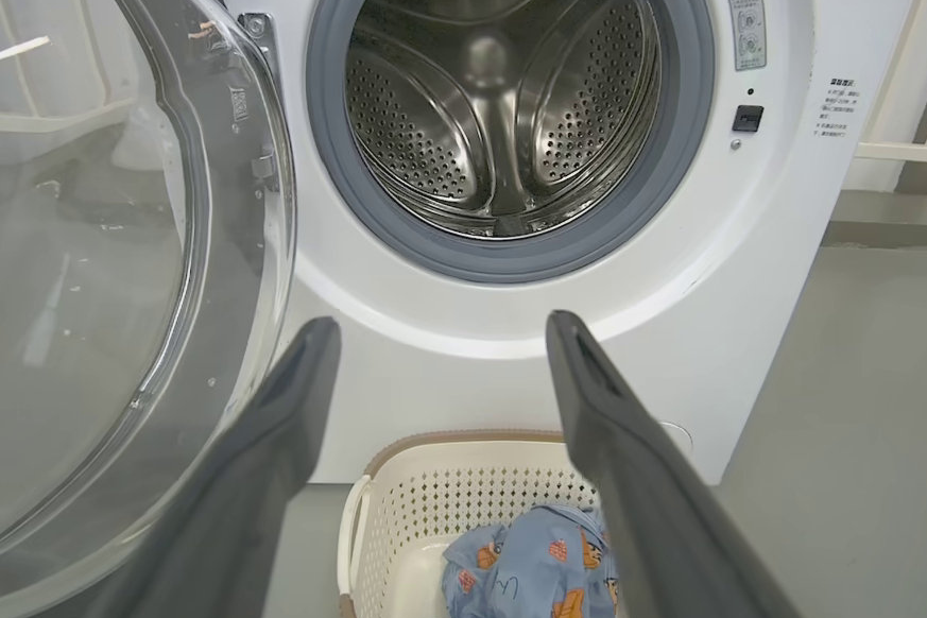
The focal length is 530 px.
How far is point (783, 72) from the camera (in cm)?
40.8
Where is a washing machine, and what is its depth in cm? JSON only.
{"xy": [498, 83], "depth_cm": 72.0}
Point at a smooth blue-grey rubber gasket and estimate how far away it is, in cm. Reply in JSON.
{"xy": [513, 261], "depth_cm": 48.8}
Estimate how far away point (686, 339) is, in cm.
50.6
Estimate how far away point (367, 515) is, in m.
0.461
